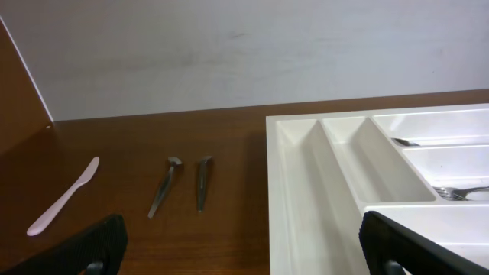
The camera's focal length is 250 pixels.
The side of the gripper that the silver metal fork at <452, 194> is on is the right.
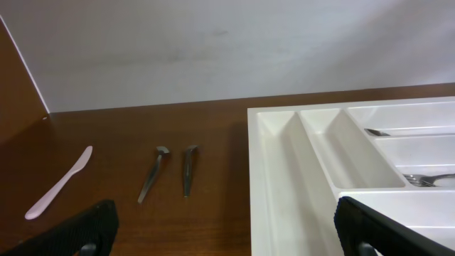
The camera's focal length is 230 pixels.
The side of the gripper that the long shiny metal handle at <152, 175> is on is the left.
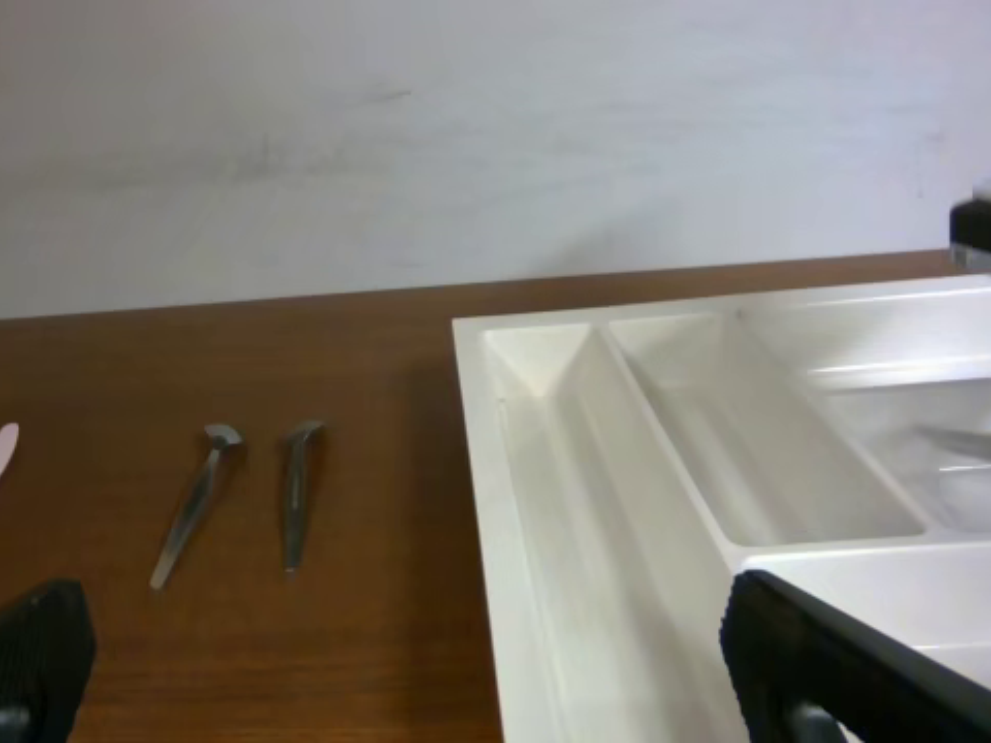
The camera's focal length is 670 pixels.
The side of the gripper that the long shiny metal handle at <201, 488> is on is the left.
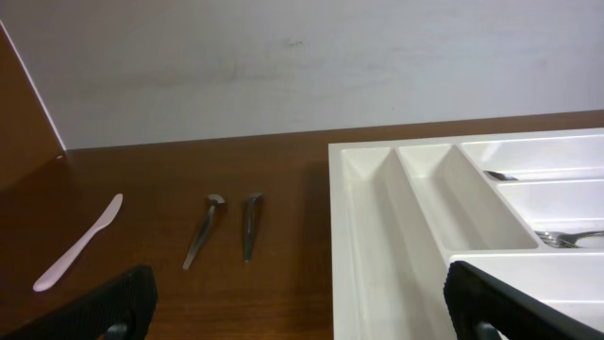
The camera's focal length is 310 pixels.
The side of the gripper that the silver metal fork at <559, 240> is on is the right.
